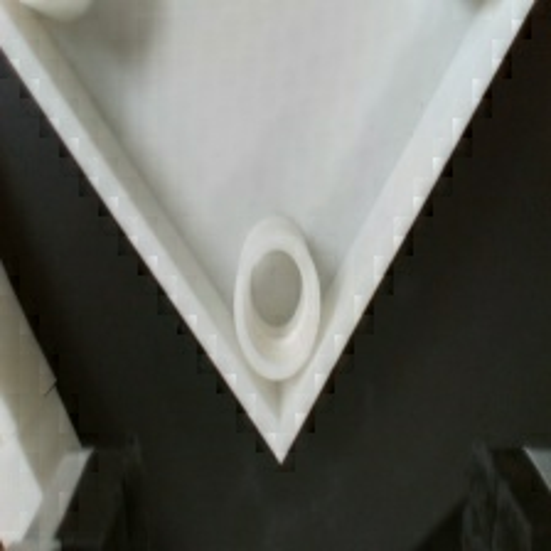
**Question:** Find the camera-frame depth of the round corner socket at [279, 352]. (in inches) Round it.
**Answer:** 6

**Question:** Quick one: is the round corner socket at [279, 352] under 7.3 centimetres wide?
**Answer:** yes

